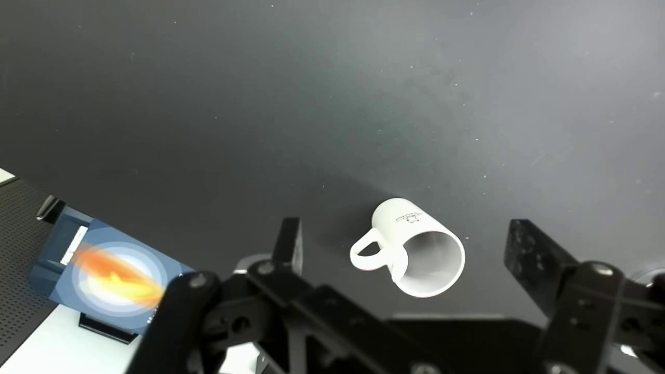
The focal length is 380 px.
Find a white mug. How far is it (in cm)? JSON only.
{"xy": [398, 263], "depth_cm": 41.5}
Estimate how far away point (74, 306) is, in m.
0.755
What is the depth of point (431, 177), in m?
0.529
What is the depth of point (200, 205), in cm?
49.5
